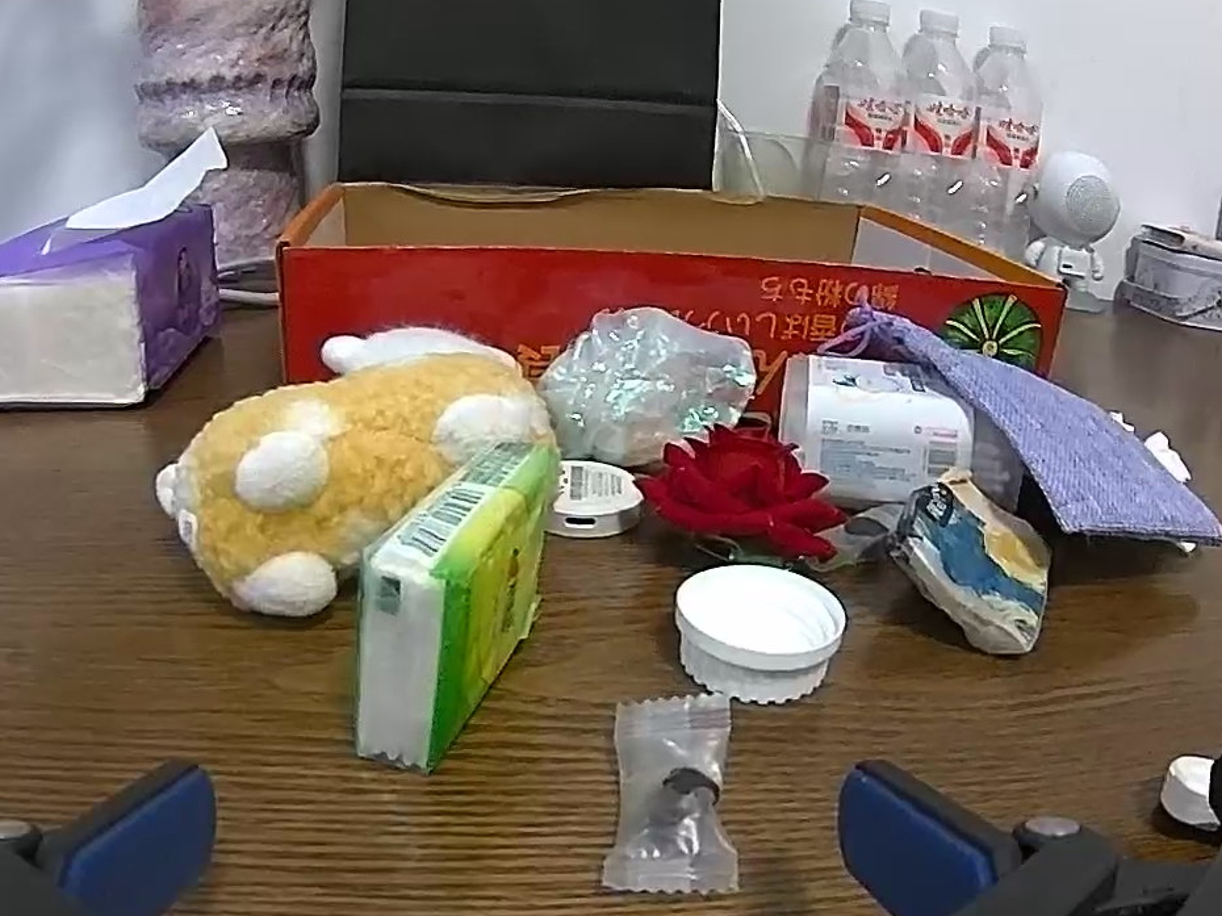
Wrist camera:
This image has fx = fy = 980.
To push the green tissue pack toward the white jar lid, which side of the green tissue pack does my hand go on, right or left, from the camera's view?
left
Counting pixel rows from the top of the image, which of the white jar lid or the yellow plush toy has the higher row index?
the white jar lid
Is pulling the white jar lid to the right in the photo a way to move it away from the green tissue pack?
yes
